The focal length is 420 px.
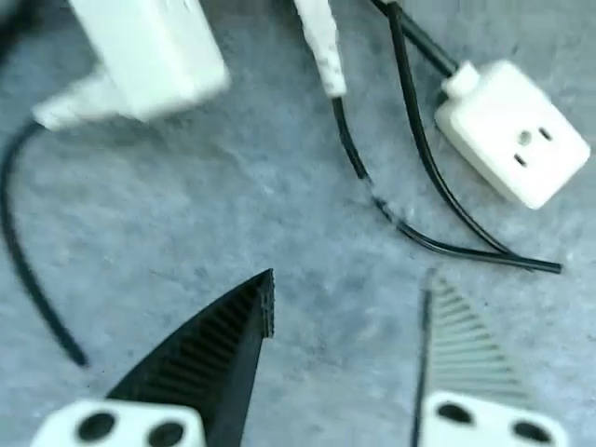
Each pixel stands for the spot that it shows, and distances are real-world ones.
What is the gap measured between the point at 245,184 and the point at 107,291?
74 millimetres

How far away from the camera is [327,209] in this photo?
161 millimetres

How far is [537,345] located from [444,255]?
6.1 cm

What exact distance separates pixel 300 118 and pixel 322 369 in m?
0.108

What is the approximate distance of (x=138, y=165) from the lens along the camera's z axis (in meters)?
0.155

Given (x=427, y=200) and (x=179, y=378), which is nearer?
(x=179, y=378)

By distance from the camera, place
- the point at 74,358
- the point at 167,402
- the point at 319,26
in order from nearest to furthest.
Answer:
1. the point at 167,402
2. the point at 319,26
3. the point at 74,358

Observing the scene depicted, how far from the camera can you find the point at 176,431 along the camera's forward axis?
0.240ft

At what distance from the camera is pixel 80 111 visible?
11.9 centimetres

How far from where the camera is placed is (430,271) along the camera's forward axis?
0.169 meters

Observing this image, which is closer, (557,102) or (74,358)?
(557,102)

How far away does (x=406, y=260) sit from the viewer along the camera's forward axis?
167mm

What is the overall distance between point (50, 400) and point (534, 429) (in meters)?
0.200

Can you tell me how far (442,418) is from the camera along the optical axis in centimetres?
7.4

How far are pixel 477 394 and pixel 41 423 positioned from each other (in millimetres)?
202

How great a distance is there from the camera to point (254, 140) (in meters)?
0.152

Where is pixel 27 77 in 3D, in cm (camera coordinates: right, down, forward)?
(-9.4, -5.1, 14.6)

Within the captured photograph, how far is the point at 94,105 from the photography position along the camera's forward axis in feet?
0.383

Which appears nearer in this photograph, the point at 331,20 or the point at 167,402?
the point at 167,402

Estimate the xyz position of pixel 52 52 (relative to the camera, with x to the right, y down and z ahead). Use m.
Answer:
(-0.083, -0.058, 0.143)

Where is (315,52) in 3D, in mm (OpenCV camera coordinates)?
(5, -51, 124)

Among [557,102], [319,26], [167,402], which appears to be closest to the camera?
[167,402]

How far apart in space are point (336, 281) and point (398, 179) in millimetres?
48
